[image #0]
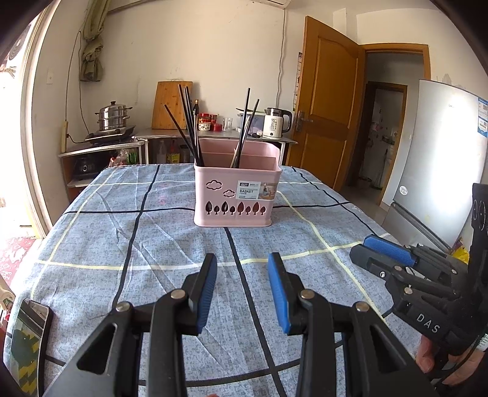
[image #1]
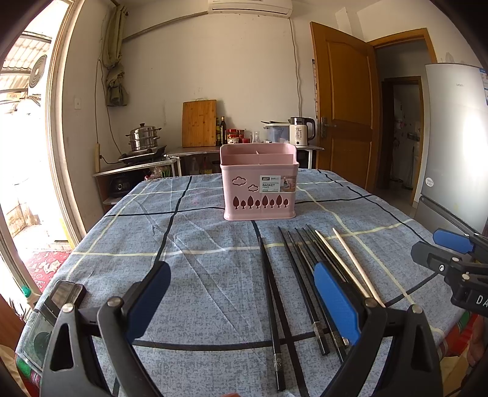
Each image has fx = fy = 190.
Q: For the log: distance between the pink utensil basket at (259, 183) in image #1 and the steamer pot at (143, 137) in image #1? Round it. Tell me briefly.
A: I get 1.3m.
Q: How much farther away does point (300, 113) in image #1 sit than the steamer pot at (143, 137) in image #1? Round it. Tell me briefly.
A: Depth difference is 0.4m.
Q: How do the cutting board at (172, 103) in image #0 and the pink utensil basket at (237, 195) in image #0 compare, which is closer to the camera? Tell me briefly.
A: I'd say the pink utensil basket.
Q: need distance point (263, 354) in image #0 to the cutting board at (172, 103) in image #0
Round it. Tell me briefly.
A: About 1.7m, straight-line.
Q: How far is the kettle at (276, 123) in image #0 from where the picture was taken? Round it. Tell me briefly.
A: Somewhere near 1.3m.
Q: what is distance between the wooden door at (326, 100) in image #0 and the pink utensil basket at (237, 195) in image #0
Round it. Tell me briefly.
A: Roughly 1.6m in a straight line.
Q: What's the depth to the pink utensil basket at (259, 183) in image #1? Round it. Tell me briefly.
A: I'd say 0.3m.
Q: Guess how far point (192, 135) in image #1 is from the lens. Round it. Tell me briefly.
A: Looks like 1.6m.
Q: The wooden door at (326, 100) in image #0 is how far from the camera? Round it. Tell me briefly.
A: 1.3m, roughly.
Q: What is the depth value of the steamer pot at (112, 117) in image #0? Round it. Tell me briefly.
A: Its depth is about 1.0m.
